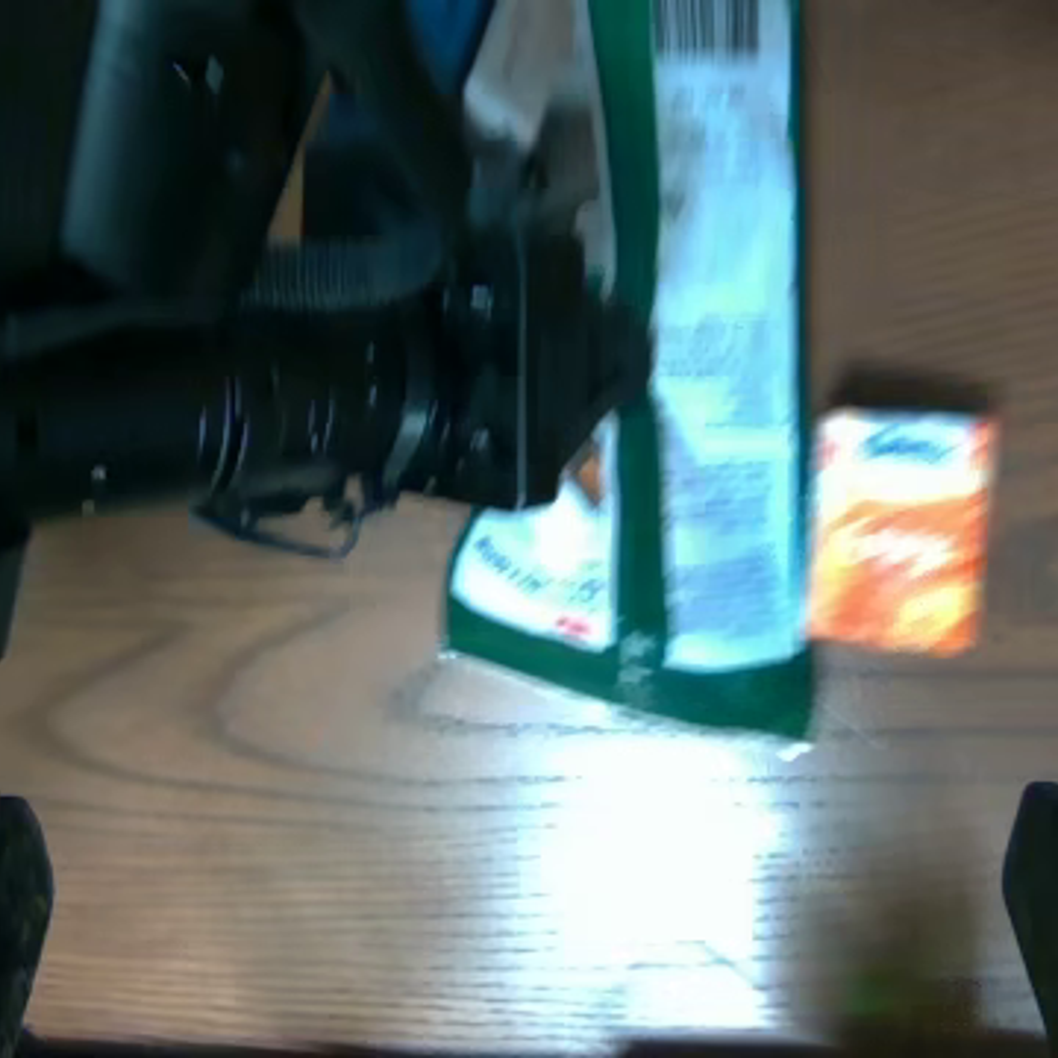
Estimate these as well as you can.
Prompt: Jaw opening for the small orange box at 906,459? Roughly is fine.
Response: Looks like 5 cm.

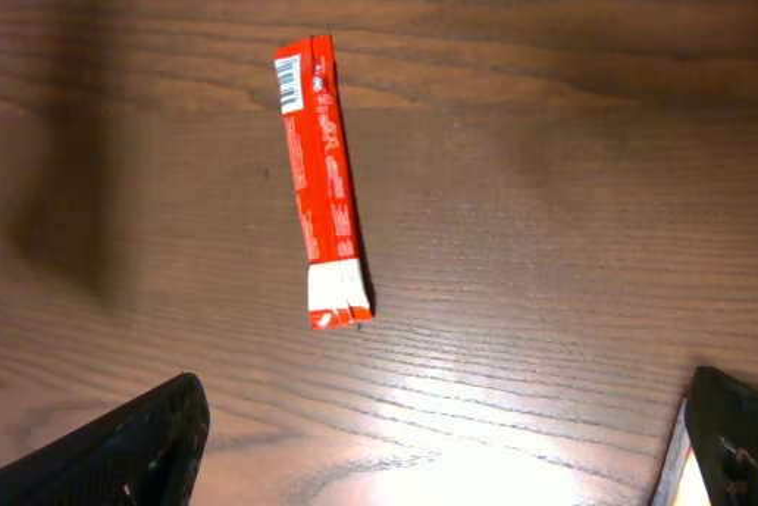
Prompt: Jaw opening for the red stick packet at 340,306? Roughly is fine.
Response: Looks like 3 cm.

